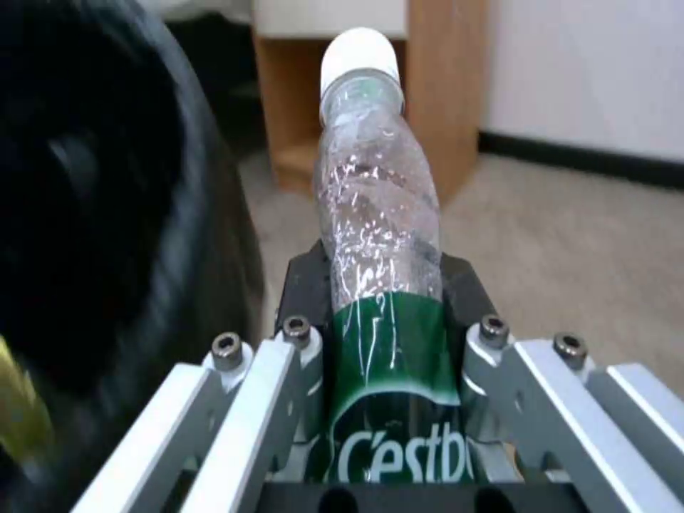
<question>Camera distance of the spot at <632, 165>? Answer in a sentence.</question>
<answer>From the viewpoint of this photo, the spot at <632, 165> is 28.5 inches away.</answer>
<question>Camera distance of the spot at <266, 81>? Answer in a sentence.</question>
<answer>From the viewpoint of this photo, the spot at <266, 81> is 31.4 inches away.</answer>
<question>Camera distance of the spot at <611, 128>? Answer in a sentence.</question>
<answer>From the viewpoint of this photo, the spot at <611, 128> is 28.8 inches away.</answer>
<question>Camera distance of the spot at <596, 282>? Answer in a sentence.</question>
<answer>From the viewpoint of this photo, the spot at <596, 282> is 21.2 inches away.</answer>
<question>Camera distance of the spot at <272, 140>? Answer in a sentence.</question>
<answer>From the viewpoint of this photo, the spot at <272, 140> is 33.4 inches away.</answer>
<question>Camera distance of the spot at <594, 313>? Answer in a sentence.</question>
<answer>From the viewpoint of this photo, the spot at <594, 313> is 19.6 inches away.</answer>
